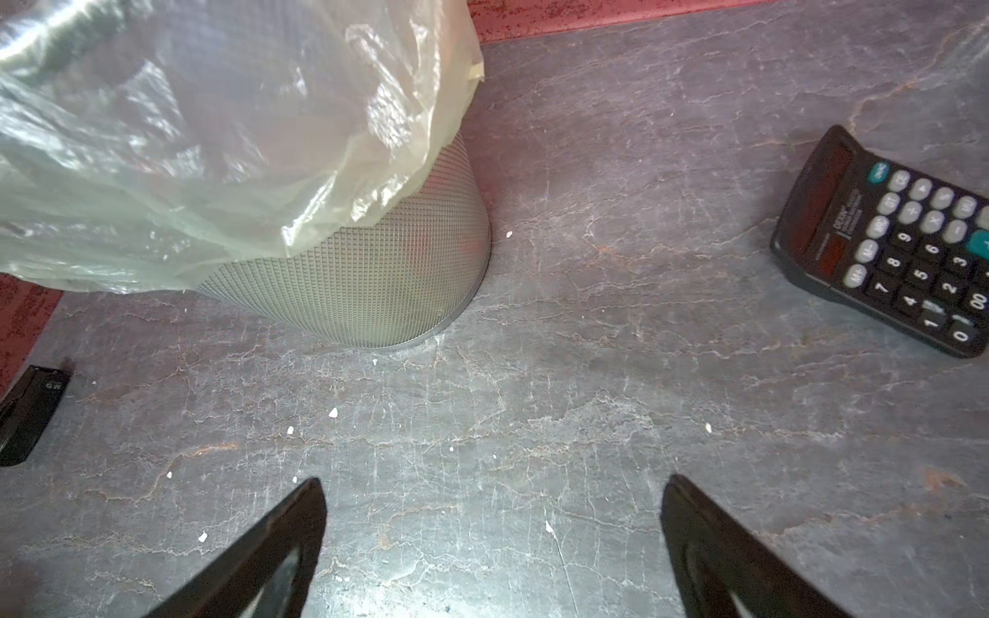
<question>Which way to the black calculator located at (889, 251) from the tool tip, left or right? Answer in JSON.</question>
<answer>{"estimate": "right"}</answer>
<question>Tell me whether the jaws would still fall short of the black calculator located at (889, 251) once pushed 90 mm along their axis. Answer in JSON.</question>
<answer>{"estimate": true}</answer>
